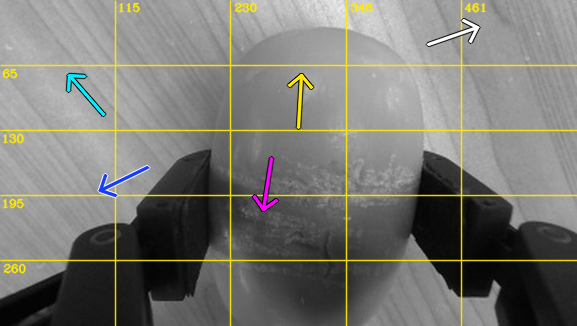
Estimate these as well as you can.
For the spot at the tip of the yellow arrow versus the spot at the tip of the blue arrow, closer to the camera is the spot at the tip of the yellow arrow.
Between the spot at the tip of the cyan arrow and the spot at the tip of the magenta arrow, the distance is 7.6 centimetres.
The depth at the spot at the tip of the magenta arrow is 6.8 centimetres.
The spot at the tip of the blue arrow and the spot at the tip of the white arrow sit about 13.1 centimetres from each other.
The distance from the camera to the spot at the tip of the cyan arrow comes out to 9.6 centimetres.
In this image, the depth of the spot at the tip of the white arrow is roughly 9.7 centimetres.
